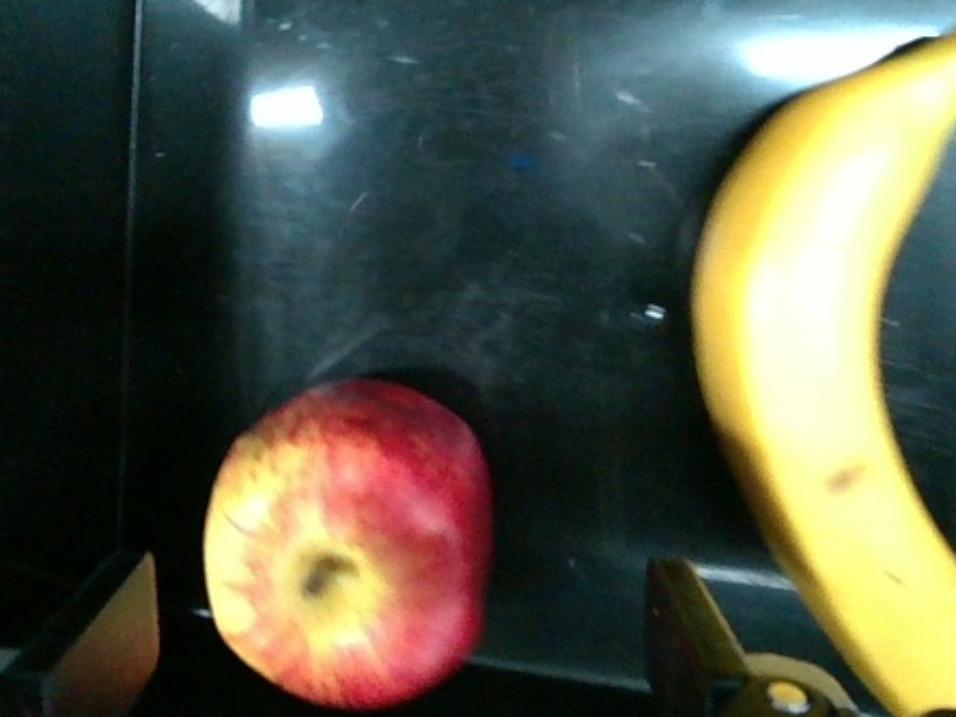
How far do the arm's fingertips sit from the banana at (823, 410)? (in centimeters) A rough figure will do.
10 cm
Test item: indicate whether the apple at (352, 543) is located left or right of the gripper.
left
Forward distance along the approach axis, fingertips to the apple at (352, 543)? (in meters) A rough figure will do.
0.01 m
